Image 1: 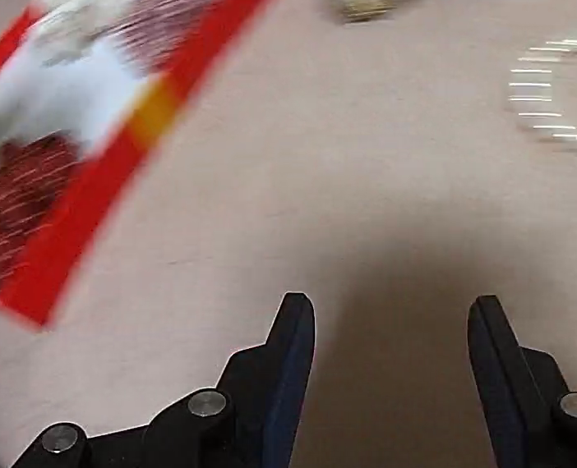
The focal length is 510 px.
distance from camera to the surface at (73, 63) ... 34.2 cm.
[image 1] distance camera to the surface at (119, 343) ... 20.7 cm.
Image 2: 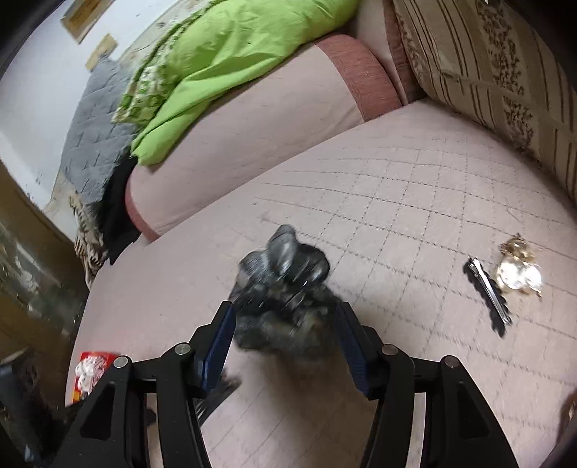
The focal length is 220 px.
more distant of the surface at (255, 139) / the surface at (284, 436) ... The surface at (255, 139).
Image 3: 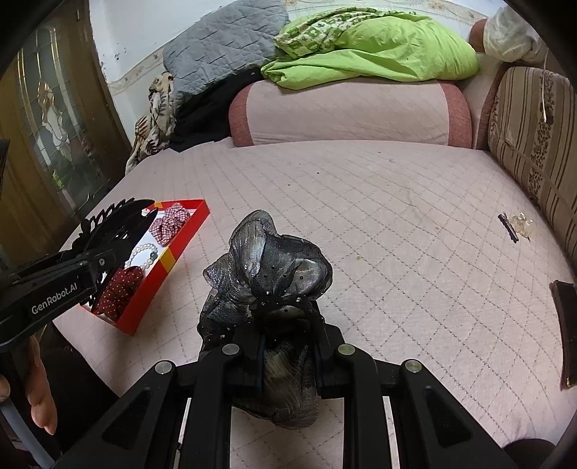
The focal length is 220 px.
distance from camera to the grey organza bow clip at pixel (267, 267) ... 10.4 cm.
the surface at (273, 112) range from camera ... 57.8 cm.
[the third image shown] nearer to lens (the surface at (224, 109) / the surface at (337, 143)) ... The surface at (337, 143).
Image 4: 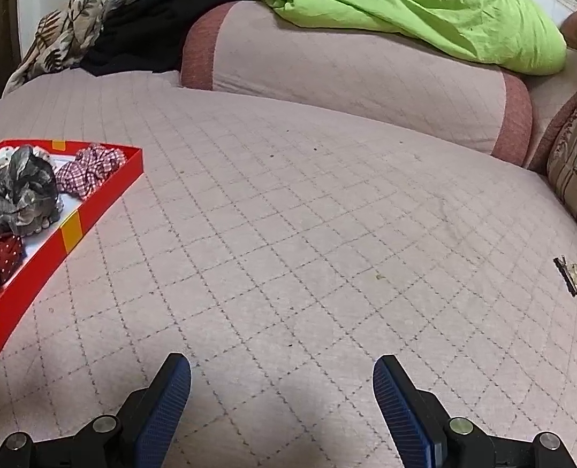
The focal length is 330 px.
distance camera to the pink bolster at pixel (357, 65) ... 57.6 cm.
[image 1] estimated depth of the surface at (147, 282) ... 21.7 cm.
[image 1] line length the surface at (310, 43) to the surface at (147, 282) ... 15.1 cm.
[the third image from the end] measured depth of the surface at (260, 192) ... 36.9 cm.
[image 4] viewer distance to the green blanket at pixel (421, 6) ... 50.1 cm.
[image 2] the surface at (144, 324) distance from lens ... 31.9 cm.
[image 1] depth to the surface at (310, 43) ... 26.2 cm.
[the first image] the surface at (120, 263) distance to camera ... 22.8 cm.
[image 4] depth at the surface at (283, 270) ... 25.5 cm.
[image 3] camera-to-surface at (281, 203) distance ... 36.4 cm.
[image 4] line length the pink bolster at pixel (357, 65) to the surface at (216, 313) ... 56.2 cm.
